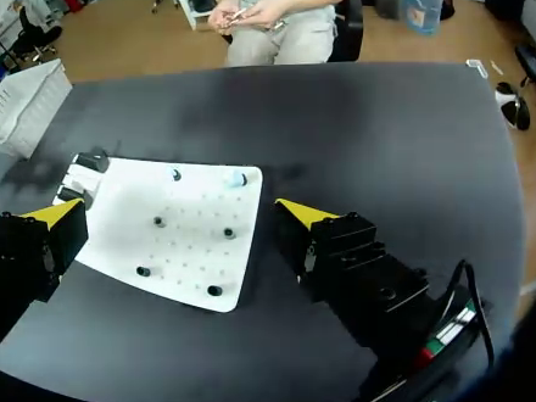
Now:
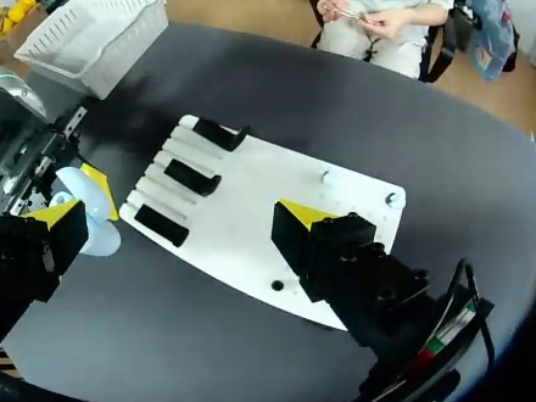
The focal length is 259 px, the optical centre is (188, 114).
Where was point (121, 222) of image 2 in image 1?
hidden
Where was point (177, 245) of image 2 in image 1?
hidden
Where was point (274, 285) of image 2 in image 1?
[141, 273]
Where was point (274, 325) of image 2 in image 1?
[152, 311]
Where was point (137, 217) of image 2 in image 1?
hidden
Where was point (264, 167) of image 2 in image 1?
[128, 179]
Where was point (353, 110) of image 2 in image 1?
[206, 112]
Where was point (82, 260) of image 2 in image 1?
hidden
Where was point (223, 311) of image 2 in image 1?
[111, 301]
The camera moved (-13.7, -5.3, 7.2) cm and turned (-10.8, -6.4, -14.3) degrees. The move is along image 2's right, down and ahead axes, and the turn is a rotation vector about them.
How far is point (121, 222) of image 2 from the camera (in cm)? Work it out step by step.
Same point in image 1: hidden, so can't triangulate
Depth by eye ≈ 28.7 cm
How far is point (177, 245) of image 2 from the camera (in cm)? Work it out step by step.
Same point in image 1: hidden, so can't triangulate
Depth by eye ≈ 21.6 cm
